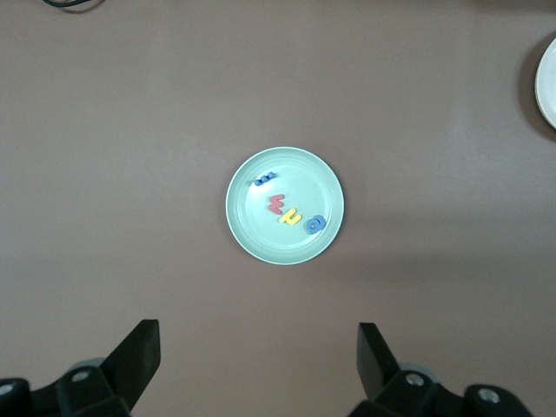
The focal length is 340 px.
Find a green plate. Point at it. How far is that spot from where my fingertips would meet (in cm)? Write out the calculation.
Where the fingertips would meet: pixel (259, 339), depth ~ 16.4 cm
Green plate: pixel (261, 239), depth ~ 59.1 cm
Forward = object depth - fingertip depth = 59.1 - 16.4 = 42.7 cm
Right of the fingertips ~ -2.3 cm
Down from the fingertips ~ -1.5 cm
Distance = sqrt(forward**2 + right**2 + down**2) = sqrt(42.7**2 + (-2.3)**2 + (-1.5)**2) = 42.8 cm
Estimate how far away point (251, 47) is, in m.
0.580
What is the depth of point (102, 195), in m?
0.607
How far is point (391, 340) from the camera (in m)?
0.604
